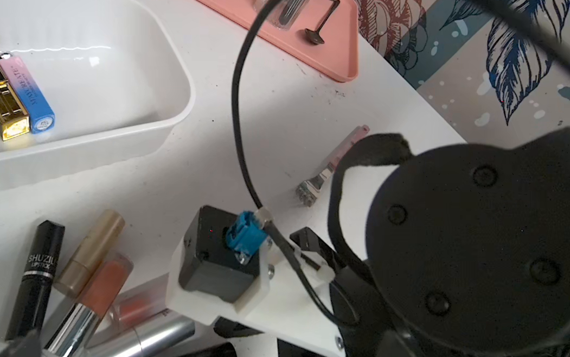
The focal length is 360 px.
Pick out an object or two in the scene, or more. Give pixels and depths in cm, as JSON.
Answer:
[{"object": "frosted pink tube", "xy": [136, 308], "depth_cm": 25.8}, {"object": "silver tube", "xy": [142, 348], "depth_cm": 24.4}, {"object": "tan tube", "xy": [90, 251], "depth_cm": 25.5}, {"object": "orange gloss", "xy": [93, 301], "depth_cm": 24.1}]

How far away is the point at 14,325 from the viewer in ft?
0.692

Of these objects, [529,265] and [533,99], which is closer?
[529,265]

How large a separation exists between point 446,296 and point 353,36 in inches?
24.28

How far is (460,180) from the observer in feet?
0.404

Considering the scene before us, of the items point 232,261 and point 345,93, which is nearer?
point 232,261

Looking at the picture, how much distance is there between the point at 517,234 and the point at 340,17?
0.654 meters

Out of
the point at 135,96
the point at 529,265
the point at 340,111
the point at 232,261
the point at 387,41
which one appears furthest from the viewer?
the point at 387,41

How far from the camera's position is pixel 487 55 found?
690 millimetres

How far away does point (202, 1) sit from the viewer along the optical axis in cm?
50.3

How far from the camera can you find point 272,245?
17.6 cm

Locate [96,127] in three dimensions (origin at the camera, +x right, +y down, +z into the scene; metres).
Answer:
(-0.180, -0.045, 0.318)

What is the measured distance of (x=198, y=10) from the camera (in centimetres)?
49.4

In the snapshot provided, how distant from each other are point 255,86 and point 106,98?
19.7 cm

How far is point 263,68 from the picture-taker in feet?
1.651

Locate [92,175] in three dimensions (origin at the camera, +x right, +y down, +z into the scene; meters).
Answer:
(-0.170, -0.002, 0.298)

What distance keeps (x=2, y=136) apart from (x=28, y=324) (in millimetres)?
144

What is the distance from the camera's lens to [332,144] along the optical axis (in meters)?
0.496
